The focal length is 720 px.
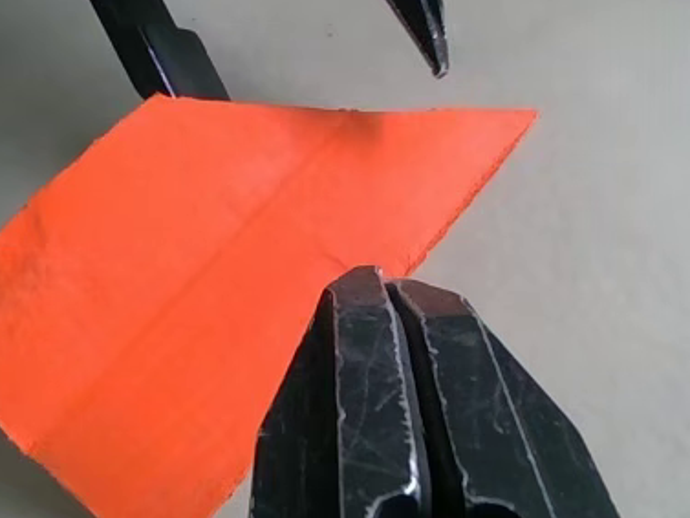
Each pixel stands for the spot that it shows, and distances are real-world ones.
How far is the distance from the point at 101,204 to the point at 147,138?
19 mm

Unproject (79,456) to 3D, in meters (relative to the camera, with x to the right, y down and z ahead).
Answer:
(-0.053, 0.039, 0.145)

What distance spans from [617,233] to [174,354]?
0.11 m

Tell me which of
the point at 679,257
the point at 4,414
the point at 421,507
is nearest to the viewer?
the point at 421,507

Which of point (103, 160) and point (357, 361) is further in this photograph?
point (103, 160)

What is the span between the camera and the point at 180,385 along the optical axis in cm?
15.1

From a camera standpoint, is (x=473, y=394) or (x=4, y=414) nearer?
(x=473, y=394)

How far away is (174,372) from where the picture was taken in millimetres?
152

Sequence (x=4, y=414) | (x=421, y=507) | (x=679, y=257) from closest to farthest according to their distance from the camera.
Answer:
(x=421, y=507), (x=4, y=414), (x=679, y=257)

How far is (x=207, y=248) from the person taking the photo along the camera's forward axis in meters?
0.16

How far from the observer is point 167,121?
0.17 meters

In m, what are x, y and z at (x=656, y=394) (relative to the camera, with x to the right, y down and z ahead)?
(0.065, 0.028, 0.152)

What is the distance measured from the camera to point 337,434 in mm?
65

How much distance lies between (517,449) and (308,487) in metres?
0.02

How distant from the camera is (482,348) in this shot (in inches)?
2.99

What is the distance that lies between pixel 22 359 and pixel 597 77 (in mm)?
170

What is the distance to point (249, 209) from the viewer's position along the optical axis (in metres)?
0.16

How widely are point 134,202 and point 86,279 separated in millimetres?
20

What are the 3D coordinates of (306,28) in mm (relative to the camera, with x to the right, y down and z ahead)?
(-13, -80, 244)

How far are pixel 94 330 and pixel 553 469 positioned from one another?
11.1 cm

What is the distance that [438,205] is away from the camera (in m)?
0.18

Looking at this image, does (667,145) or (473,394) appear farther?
(667,145)

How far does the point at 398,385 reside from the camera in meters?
0.07
